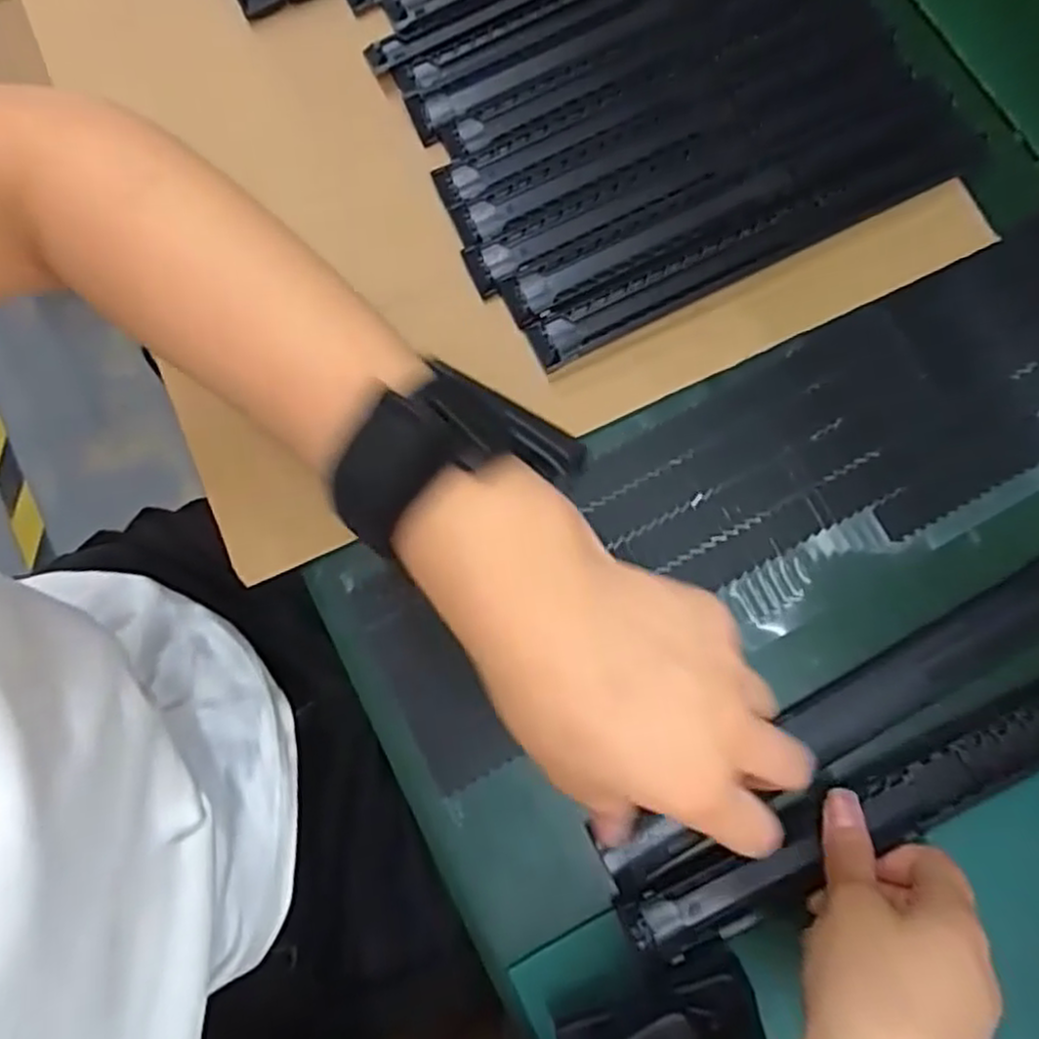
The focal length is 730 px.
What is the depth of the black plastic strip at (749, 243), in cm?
34.2
